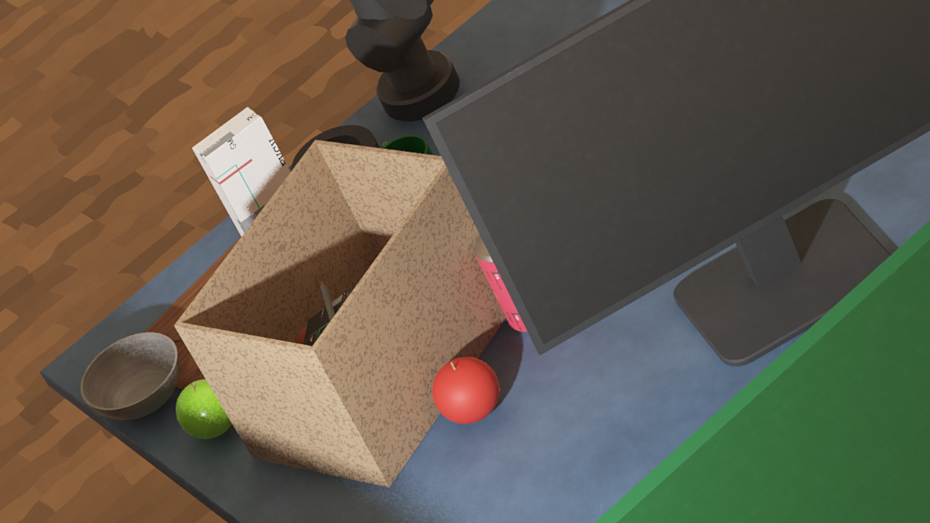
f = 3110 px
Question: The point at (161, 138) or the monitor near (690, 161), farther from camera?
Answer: The point at (161, 138)

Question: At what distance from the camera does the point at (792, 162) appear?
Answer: Roughly 3.35m

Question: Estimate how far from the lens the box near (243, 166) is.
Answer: Roughly 3.76m

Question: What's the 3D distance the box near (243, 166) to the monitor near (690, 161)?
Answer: Roughly 0.69m

